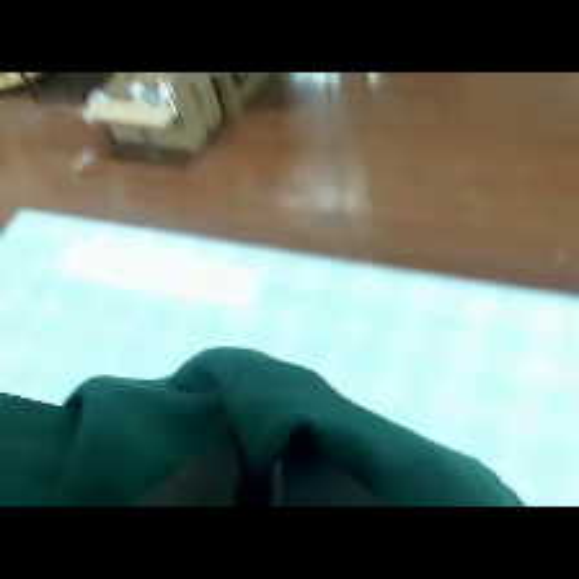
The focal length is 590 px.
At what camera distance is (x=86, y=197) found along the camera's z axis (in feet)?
3.408

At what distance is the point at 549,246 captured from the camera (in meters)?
0.765

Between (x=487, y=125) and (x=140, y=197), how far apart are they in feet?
1.881

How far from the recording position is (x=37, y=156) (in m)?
1.144

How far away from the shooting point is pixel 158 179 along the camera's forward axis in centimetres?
102.8

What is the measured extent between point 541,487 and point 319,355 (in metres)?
0.287

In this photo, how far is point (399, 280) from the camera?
79.4 cm

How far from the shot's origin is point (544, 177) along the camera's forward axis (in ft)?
2.787

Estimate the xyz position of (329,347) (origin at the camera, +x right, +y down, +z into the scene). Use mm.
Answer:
(101, 32, 762)

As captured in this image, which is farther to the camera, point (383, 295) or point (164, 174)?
point (164, 174)

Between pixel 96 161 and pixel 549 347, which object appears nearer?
pixel 549 347

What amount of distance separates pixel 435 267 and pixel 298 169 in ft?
0.989

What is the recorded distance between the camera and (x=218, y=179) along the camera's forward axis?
0.996m

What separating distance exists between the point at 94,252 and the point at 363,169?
0.449 meters

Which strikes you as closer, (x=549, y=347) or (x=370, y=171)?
(x=549, y=347)

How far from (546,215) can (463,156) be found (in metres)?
0.173

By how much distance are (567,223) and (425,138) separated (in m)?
0.273

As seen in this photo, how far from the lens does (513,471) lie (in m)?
0.627

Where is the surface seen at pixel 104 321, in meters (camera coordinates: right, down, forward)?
(-0.215, -0.001, 0.870)

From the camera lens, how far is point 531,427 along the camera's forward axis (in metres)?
0.653

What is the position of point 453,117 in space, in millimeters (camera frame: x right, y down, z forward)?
(329, -334, 966)
